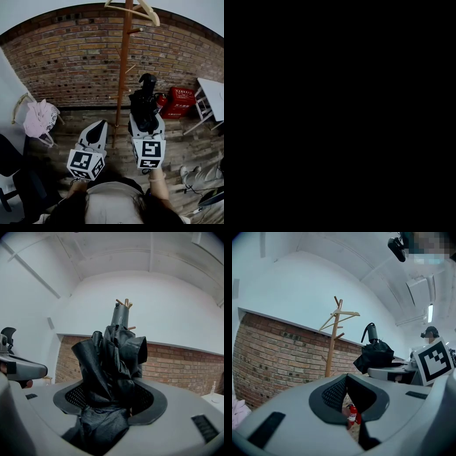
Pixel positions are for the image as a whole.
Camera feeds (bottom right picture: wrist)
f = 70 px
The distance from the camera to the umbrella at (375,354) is 16 cm.
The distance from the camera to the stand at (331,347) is 47 cm.
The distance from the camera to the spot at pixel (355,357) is 107 cm.
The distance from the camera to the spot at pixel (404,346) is 268 cm.
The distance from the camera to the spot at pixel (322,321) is 70 cm.
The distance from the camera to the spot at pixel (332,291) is 81 cm.
